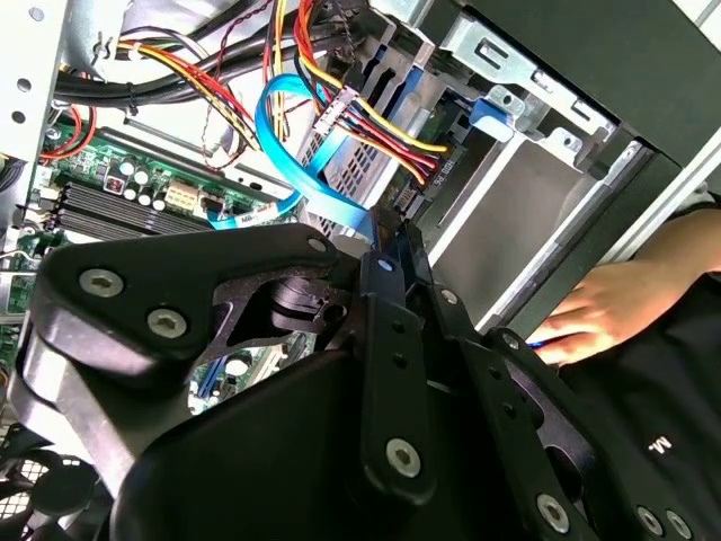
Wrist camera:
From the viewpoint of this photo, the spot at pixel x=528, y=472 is 7.3 centimetres away.
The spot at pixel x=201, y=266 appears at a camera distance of 8.7 centimetres.
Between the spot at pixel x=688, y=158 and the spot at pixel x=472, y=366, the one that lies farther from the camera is the spot at pixel x=688, y=158.
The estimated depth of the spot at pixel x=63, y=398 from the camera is 7.2 centimetres.
